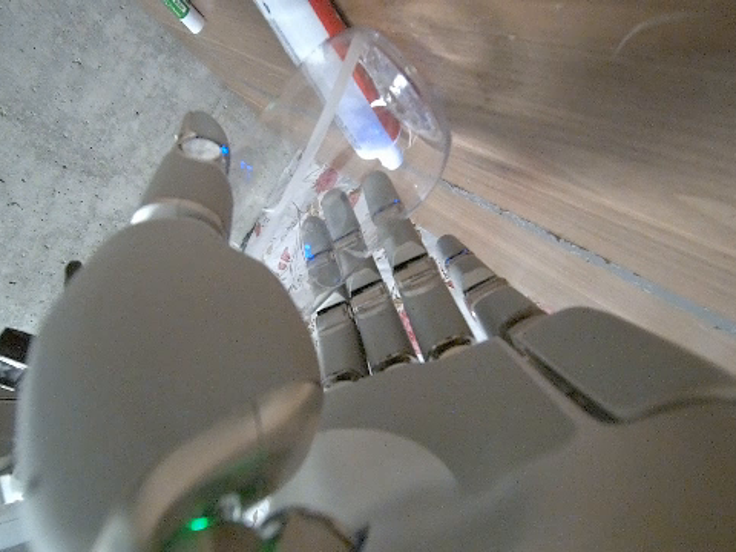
<question>Camera-to-point at (623, 312) range?
1: 45cm 2: 28cm</question>
<answer>2</answer>
<question>Camera-to-point at (307, 413) range?
1: 5cm 2: 8cm 3: 3cm</question>
<answer>1</answer>
<question>Camera-to-point at (381, 414) range?
1: 6cm 2: 4cm</question>
<answer>1</answer>
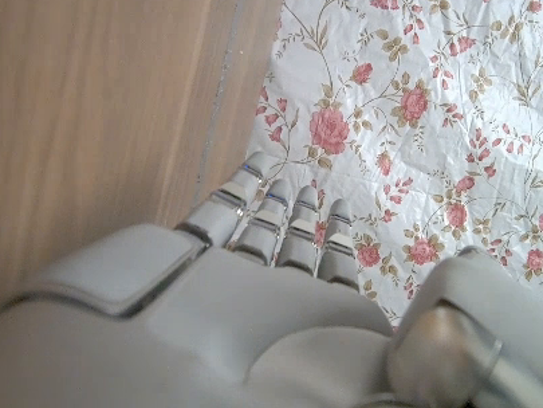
<question>Camera-to-point at (483, 208) range?
1: 100cm 2: 57cm</question>
<answer>2</answer>
<question>Camera-to-point at (519, 82) range?
1: 85cm 2: 53cm</question>
<answer>2</answer>
<question>Camera-to-point at (380, 140) range?
1: 57cm 2: 114cm 3: 454cm 4: 227cm</question>
<answer>1</answer>
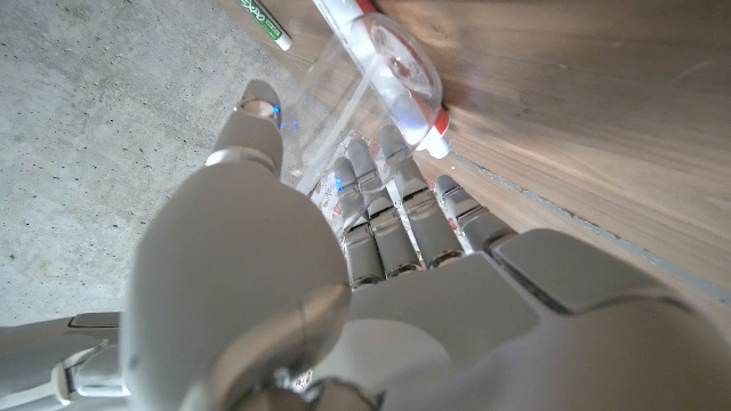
<question>Camera-to-point at (175, 143) range?
1: 94cm 2: 195cm 3: 135cm 4: 65cm</question>
<answer>4</answer>
<question>Camera-to-point at (61, 193) range?
1: 59cm 2: 112cm</question>
<answer>1</answer>
<question>Camera-to-point at (561, 248) range?
1: 2cm 2: 3cm 3: 7cm</question>
<answer>3</answer>
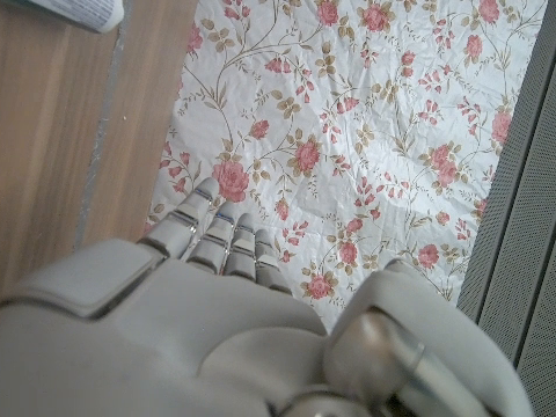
<question>Camera-to-point at (319, 79) range?
1: 39cm 2: 58cm 3: 26cm</question>
<answer>2</answer>
<question>Camera-to-point at (414, 139) range?
1: 45cm 2: 65cm</question>
<answer>2</answer>
<question>Camera-to-point at (269, 99) range?
1: 55cm 2: 121cm</question>
<answer>1</answer>
